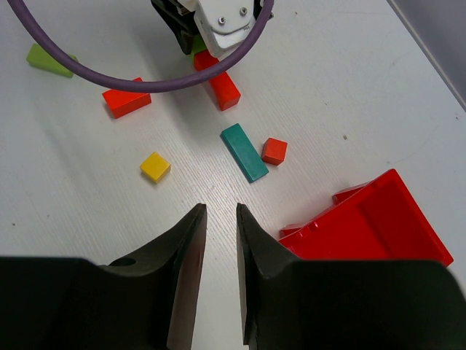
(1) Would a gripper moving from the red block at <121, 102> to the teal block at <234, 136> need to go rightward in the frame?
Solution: Yes.
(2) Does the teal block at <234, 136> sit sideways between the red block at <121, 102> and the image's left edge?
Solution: No.
